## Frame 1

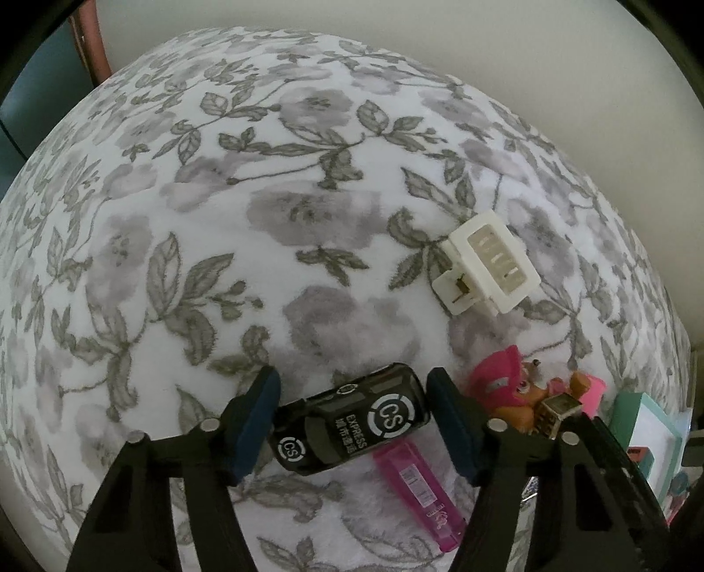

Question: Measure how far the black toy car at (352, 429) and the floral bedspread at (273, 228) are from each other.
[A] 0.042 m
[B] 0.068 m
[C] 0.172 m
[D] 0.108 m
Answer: [D]

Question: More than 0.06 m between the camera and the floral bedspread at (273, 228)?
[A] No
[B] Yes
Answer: [B]

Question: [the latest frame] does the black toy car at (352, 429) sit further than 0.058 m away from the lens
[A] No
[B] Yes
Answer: [B]

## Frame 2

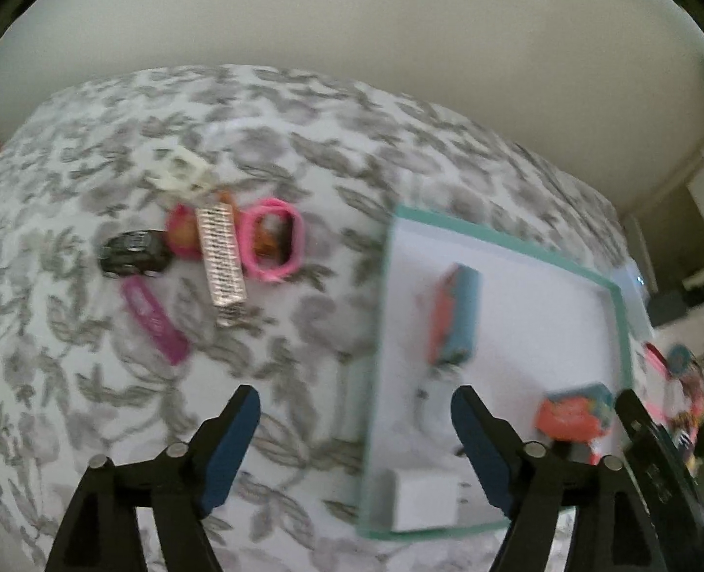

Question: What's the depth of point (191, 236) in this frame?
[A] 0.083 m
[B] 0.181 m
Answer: [B]

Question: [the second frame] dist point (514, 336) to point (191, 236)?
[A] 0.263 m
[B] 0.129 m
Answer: [A]

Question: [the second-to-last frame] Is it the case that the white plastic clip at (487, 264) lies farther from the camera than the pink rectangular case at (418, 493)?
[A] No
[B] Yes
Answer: [B]

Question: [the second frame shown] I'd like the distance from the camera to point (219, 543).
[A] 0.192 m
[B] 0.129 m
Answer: [B]

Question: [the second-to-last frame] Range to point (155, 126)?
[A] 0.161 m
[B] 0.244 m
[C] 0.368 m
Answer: [A]

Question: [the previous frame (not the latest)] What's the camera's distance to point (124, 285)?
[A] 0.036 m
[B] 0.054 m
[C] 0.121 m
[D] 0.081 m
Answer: [C]

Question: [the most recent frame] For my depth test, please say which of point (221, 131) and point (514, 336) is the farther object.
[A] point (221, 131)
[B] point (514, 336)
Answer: [A]

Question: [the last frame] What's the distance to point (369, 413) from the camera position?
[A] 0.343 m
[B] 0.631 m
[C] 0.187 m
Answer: [C]

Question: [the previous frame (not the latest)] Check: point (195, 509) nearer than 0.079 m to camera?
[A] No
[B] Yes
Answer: [B]

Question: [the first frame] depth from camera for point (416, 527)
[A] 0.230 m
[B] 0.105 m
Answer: [B]

